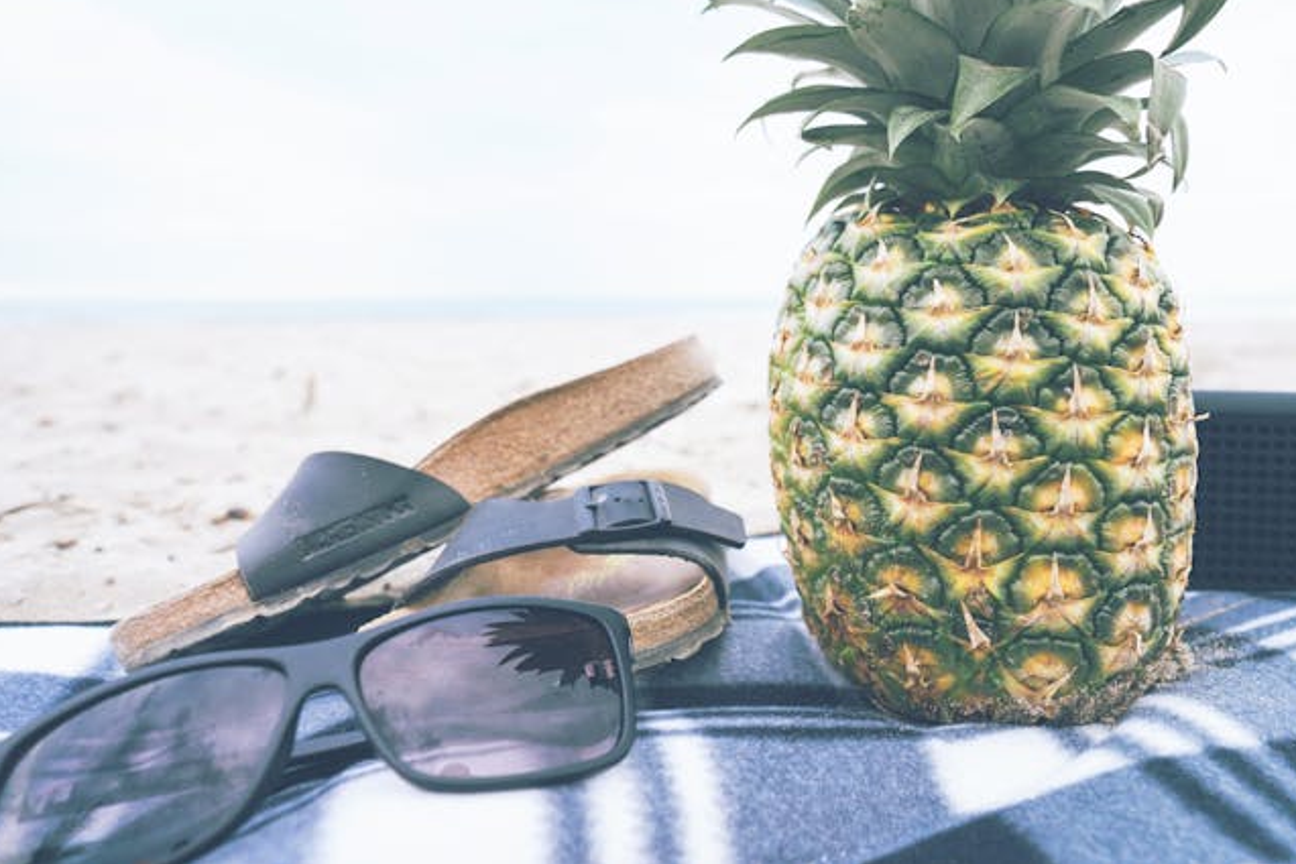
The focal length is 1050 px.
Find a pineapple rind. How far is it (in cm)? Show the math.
Pixel: (987, 462)
Endpoints: (951, 218), (1024, 718)
Size in pixels = √((1024 − 951)² + (718 − 218)²) = 505 px
Actual size ≈ 13.2 cm
Depth = focal length × actual size / size in pixels = 1050 × 13.2 / 505 = 27.4 cm
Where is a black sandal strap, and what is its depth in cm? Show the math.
Pixel: (597, 529)
Endpoints: (446, 545), (739, 521)
Size in pixels = √((739 − 446)² + (545 − 521)²) = 294 px
Actual size ≈ 8.9 cm
Depth = focal length × actual size / size in pixels = 1050 × 8.9 / 294 = 31.8 cm
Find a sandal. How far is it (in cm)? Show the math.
Pixel: (411, 503)
Endpoints: (114, 649), (704, 356)
Size in pixels = √((704 − 114)² + (649 − 356)²) = 659 px
Actual size ≈ 22.0 cm
Depth = focal length × actual size / size in pixels = 1050 × 22.0 / 659 = 35.1 cm
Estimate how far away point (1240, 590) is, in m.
0.380
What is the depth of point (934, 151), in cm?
29.9
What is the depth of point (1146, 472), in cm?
27.3
